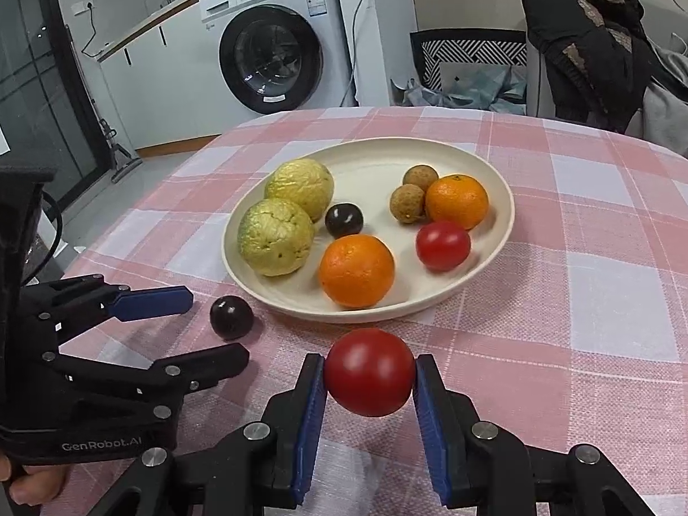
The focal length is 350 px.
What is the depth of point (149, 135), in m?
1.74
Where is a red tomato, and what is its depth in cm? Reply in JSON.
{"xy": [369, 373], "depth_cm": 10.6}
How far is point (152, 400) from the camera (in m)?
0.11
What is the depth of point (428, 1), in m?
1.18
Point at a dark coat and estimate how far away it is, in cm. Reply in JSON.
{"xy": [577, 27], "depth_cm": 52.6}
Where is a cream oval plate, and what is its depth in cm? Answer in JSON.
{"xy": [498, 235], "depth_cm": 18.9}
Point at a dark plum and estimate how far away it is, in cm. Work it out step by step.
Position in the image: (343, 220)
Edge pixels: (324, 224), (362, 215)
Span in pixels = √((362 − 324)² + (224 − 215)²) = 39 px
True span ≈ 2.5 cm
Distance = focal length × true span / span in pixels = 350 × 2.5 / 39 = 22.4 cm
